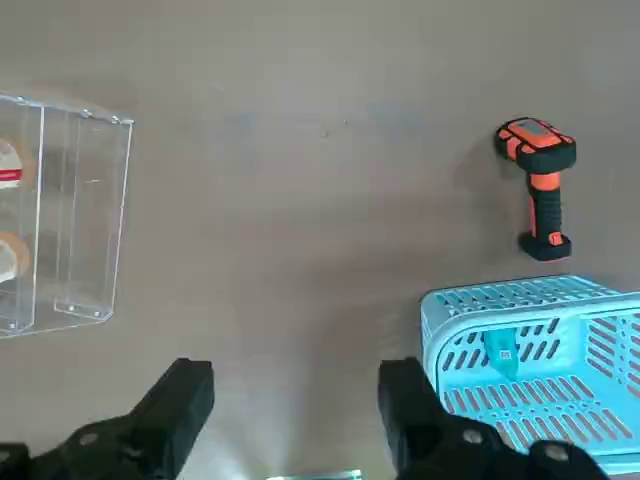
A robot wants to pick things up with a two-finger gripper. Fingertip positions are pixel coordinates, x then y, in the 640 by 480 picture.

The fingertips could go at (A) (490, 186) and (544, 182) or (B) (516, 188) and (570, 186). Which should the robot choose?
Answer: B

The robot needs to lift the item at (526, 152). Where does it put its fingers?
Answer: [[515, 195], [562, 185]]

